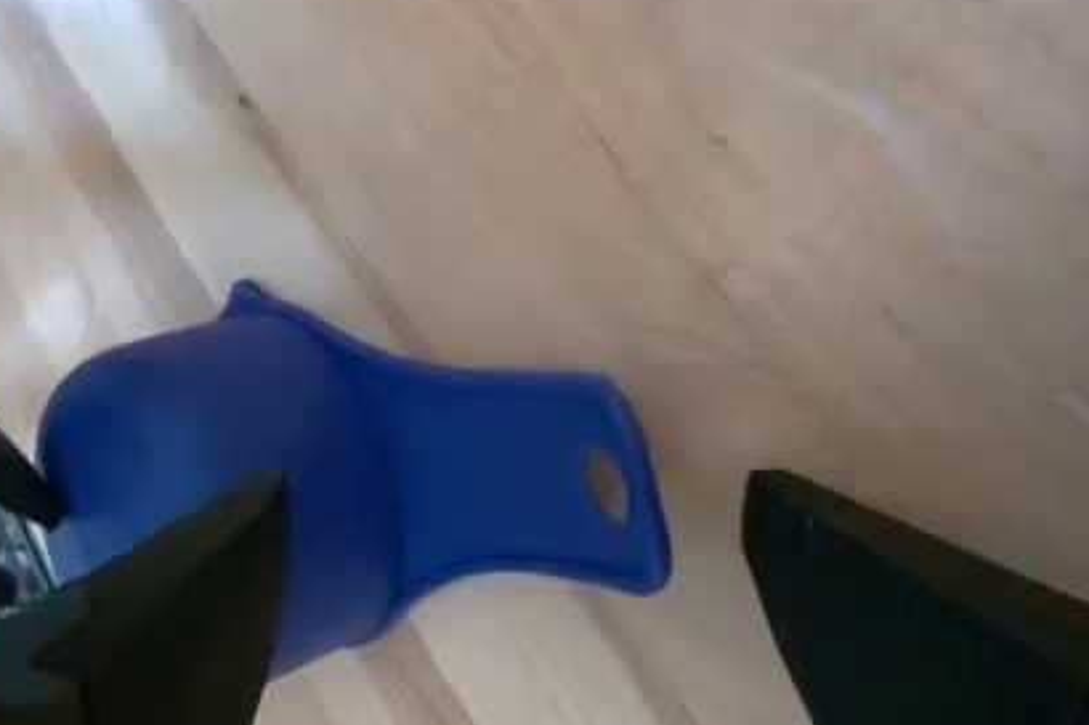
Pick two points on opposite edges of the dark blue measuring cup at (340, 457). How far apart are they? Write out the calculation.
True size: about 5.8 cm
Edge pixels: (309, 313), (379, 632)
Apparent size = sqrt((379 - 309)^2 + (632 - 313)^2) = 327 px
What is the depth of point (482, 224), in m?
0.121
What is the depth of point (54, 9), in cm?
19.8
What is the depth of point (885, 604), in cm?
7.8
